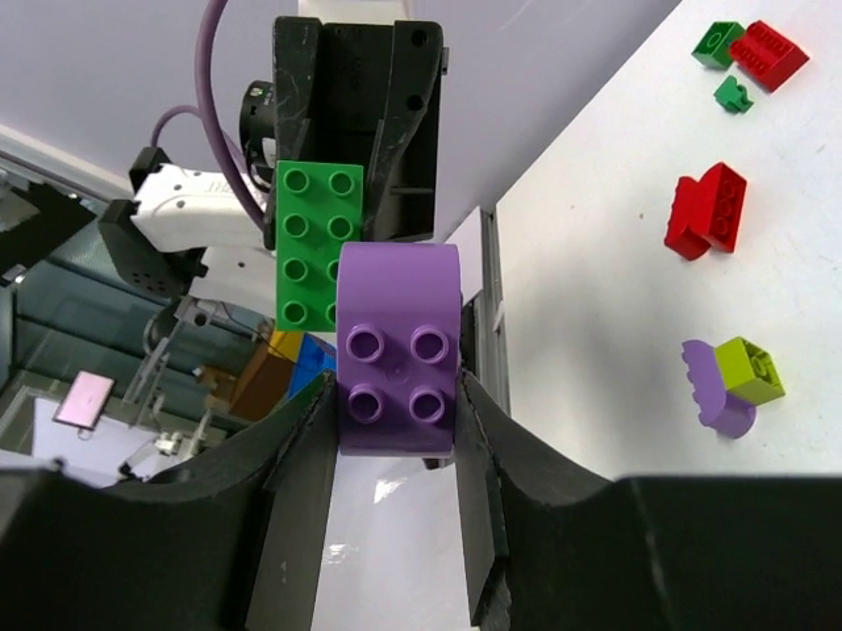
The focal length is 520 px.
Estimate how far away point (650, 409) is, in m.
0.397
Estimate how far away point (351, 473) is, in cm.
87.6
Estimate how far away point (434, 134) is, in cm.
24.6
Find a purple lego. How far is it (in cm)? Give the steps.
Pixel: (399, 296)
Endpoints: (394, 455), (401, 244)
Size in pixels = sqrt((401 - 394)^2 + (455 - 244)^2) = 211 px
True size ≈ 5.7 cm
Distance = focal length * true size / size in pixels = 520 * 5.7 / 211 = 14.0 cm
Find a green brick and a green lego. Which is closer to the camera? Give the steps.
Green brick: pixel (320, 196), depth ≈ 18.7 cm
Green lego: pixel (746, 368), depth ≈ 31.1 cm
Depths: 18.7 < 31.1
Closer: green brick
